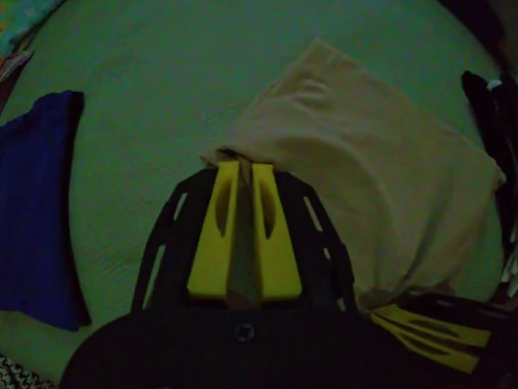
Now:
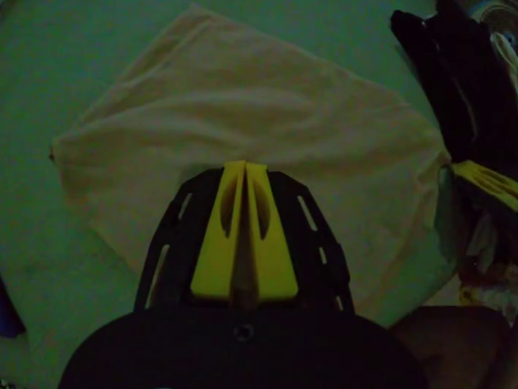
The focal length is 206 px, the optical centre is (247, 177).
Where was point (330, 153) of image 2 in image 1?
[432, 186]
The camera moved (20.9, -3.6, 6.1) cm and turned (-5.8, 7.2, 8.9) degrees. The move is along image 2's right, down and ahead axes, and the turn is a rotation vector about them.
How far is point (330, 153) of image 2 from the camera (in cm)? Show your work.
Same point in image 1: (432, 186)
Lens distortion: too large to triangulate
Depth ≈ 31.3 cm
